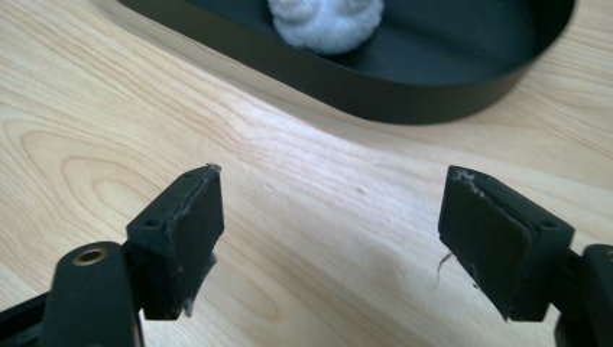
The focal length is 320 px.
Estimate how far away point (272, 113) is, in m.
0.16
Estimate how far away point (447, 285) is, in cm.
12.3
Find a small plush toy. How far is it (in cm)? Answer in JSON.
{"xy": [326, 26], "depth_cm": 14.1}
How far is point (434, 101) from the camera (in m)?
0.14
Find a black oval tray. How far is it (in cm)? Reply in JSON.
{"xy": [450, 52], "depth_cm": 17.0}
